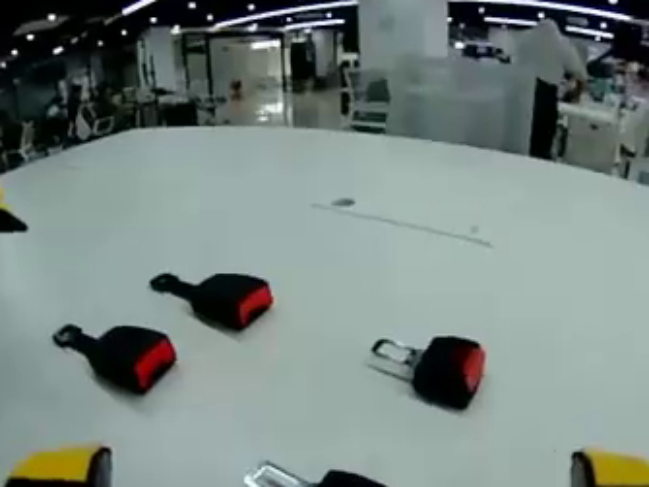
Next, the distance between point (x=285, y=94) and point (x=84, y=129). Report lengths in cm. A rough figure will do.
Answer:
295
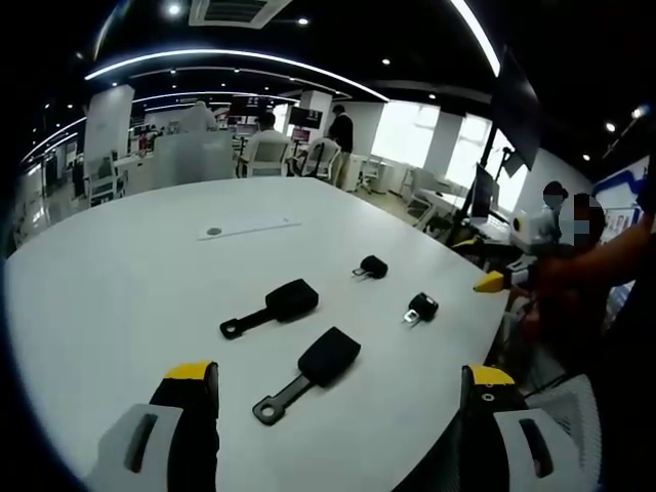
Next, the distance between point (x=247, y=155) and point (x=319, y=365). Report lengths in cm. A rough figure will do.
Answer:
236
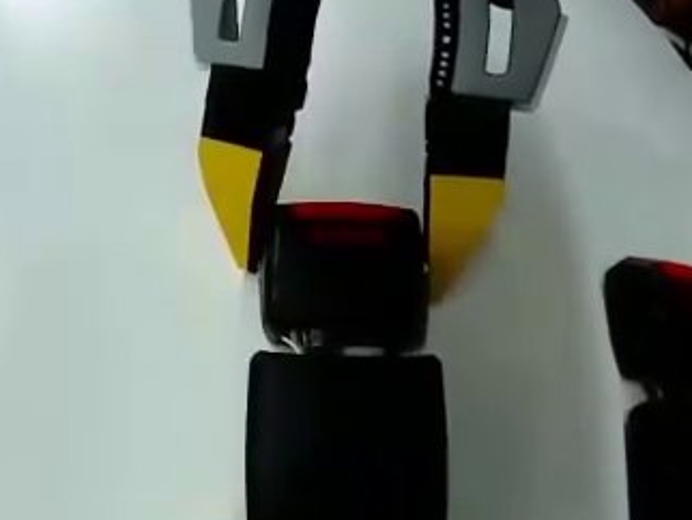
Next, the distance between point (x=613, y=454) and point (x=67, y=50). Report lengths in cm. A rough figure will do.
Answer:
37
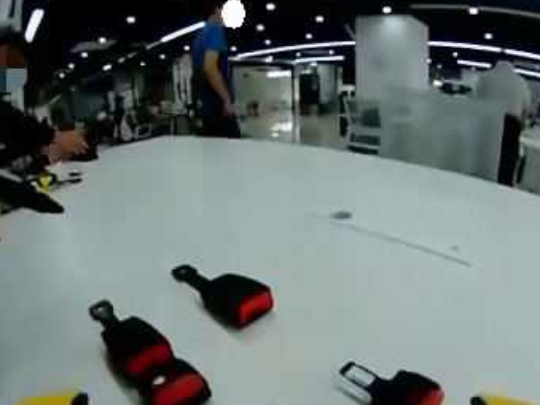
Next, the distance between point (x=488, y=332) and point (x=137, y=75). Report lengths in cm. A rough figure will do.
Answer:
701
